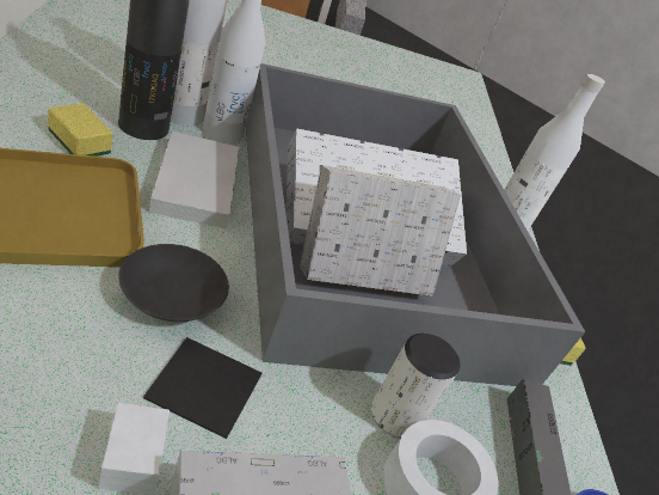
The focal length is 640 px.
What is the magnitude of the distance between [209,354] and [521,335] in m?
0.40

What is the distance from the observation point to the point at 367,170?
1025 millimetres

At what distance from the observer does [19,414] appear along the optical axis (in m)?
0.64

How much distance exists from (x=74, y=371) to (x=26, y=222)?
0.26m

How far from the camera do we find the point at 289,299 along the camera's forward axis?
0.73m

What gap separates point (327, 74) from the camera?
1.52 metres

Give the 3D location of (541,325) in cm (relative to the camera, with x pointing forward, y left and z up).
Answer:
(82.0, -26.8, -9.9)

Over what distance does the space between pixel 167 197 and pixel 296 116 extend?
0.39 meters

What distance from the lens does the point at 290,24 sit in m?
1.70

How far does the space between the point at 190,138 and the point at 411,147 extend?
1.542ft

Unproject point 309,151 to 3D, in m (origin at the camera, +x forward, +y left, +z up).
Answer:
(1.004, 0.031, 0.151)

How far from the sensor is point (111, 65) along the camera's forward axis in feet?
4.11

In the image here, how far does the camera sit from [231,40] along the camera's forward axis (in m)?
1.04

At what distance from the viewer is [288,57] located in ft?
5.01

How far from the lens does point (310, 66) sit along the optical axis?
60.19 inches

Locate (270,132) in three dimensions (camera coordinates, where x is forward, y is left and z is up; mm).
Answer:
(990, 92, 179)

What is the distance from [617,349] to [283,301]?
5.964 ft
